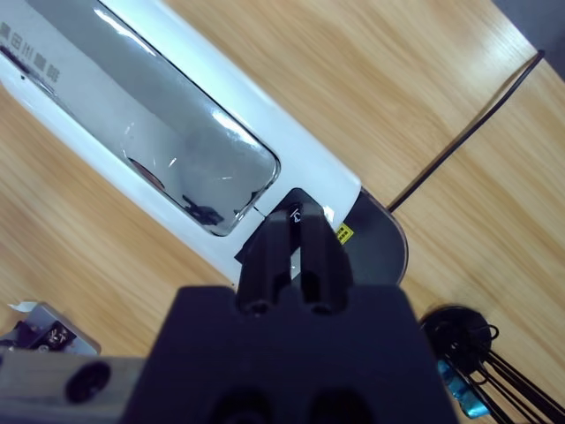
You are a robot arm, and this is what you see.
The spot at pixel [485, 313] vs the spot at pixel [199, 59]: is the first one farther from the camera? Yep
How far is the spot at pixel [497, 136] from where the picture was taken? 33.4 cm
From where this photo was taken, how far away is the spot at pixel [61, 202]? 34.2 cm
